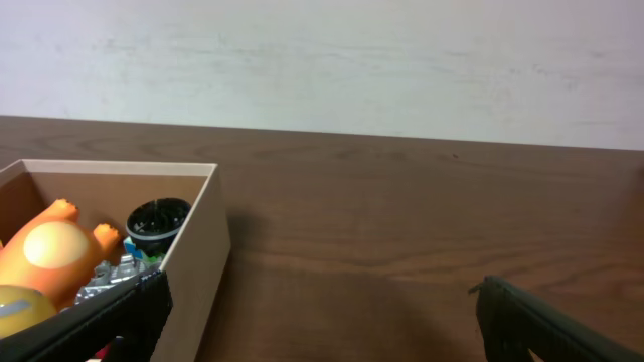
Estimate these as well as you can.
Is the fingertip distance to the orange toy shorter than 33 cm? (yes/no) Yes
